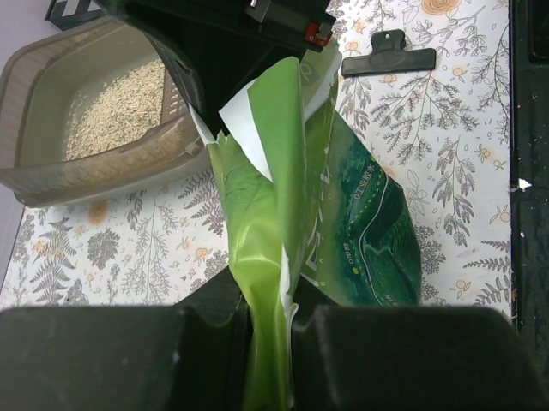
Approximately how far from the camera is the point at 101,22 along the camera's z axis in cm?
48.3

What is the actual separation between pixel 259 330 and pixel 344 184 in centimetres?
16.7

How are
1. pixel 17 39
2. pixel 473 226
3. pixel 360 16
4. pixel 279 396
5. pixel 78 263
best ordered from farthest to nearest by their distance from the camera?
1. pixel 17 39
2. pixel 78 263
3. pixel 360 16
4. pixel 473 226
5. pixel 279 396

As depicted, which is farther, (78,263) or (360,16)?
(78,263)

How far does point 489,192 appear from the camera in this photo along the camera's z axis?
0.312 m

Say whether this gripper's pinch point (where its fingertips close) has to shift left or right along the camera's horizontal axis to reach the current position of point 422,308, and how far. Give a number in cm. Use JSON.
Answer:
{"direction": "right", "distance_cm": 1.7}

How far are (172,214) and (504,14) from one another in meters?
0.442

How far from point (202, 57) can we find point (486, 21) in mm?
362

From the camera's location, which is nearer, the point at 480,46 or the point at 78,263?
the point at 480,46

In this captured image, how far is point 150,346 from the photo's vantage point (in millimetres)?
33

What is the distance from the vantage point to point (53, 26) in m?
0.656

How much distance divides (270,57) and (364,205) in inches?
5.08

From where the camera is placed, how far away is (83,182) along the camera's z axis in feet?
1.377

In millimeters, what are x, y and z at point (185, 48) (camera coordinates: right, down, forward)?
(-32, -62, 128)

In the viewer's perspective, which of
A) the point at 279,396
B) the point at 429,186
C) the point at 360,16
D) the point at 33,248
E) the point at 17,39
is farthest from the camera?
the point at 17,39

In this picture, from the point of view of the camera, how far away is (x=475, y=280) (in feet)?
0.984

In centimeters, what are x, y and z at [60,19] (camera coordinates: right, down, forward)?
(-38.9, -35.6, 62.3)

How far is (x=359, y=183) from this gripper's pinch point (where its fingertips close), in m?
0.121

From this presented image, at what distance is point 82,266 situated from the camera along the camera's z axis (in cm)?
49.3

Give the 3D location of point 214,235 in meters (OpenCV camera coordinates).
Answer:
(-0.067, 0.033, 0.418)

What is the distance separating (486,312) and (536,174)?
353mm

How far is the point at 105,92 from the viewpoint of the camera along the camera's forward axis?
1.846ft

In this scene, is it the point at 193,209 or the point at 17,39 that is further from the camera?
the point at 17,39

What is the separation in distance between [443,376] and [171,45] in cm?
13.0

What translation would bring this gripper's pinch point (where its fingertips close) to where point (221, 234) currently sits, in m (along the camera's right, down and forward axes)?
(-0.055, 0.013, 0.265)

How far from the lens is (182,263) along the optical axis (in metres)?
0.426

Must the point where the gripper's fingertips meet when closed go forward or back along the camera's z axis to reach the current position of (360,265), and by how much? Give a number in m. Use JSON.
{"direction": "forward", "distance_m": 0.079}
